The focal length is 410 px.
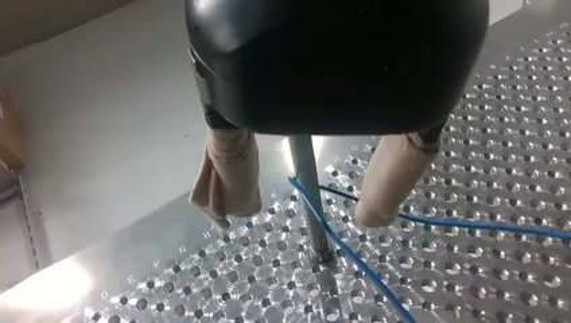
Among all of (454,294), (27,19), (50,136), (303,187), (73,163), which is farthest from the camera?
(27,19)

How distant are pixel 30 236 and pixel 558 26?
53.22 inches

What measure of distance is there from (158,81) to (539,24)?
1.46 meters

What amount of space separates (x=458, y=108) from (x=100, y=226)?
1.12m

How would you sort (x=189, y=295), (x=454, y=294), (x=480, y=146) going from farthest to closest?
(x=480, y=146) > (x=189, y=295) > (x=454, y=294)

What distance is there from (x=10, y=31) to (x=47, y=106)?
60.3 centimetres

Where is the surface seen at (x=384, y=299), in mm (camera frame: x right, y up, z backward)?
(59, -78, -256)

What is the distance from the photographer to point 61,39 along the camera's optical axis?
1982 mm

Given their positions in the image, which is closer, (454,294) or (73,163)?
(454,294)

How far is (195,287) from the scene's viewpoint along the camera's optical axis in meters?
0.28

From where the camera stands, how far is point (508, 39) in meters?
0.41

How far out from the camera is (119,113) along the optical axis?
5.023ft

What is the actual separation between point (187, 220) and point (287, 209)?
7.8 cm

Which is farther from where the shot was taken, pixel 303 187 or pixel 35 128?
pixel 35 128

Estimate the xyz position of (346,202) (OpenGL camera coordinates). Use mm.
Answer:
(43, -21, -308)

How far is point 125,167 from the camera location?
4.411 ft

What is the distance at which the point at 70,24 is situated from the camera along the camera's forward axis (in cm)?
203.7

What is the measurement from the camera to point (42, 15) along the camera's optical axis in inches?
76.44

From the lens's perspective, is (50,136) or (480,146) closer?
(480,146)

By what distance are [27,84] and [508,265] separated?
2002 millimetres

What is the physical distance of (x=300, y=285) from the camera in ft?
0.89

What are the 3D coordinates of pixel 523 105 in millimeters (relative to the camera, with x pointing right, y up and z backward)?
(196, 58, -347)

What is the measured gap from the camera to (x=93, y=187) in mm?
1304
